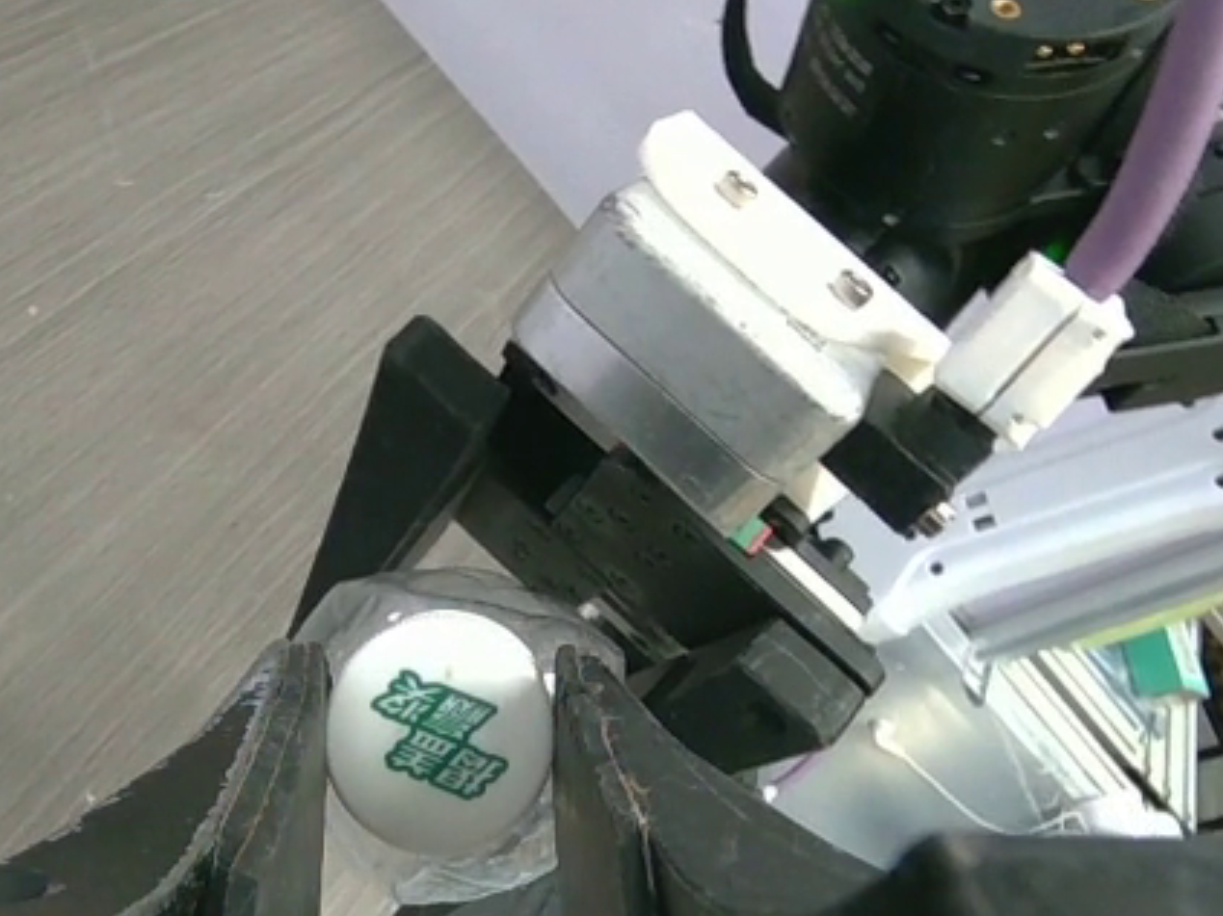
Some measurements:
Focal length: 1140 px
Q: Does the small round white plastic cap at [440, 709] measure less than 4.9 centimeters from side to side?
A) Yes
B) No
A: A
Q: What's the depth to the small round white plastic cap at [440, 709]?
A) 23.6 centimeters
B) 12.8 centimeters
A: B
